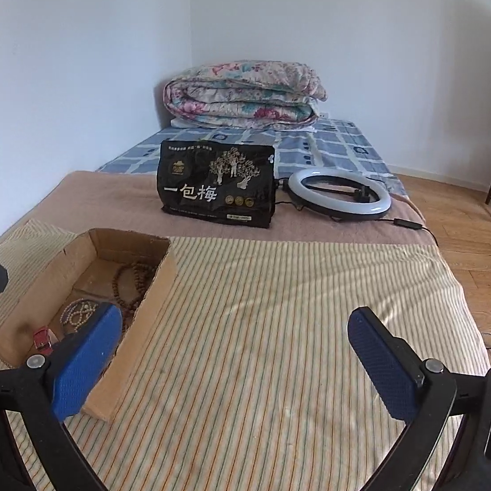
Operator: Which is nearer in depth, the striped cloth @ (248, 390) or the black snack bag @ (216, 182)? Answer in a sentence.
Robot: Between the striped cloth @ (248, 390) and the black snack bag @ (216, 182), the one that comes first in depth is the striped cloth.
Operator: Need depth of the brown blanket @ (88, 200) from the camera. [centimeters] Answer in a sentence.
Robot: The estimated depth of the brown blanket @ (88, 200) from the camera is 63.2 centimeters.
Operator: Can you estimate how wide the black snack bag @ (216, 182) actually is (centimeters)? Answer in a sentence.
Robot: The black snack bag @ (216, 182) is approximately 15.3 centimeters in width.
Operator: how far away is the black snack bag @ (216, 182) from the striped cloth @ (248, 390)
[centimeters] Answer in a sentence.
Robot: Going straight from the striped cloth @ (248, 390) to the black snack bag @ (216, 182) covers 37.5 centimeters.
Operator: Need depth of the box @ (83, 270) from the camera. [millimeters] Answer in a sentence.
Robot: Looking through the camera, the box @ (83, 270) is about 405 millimeters away.
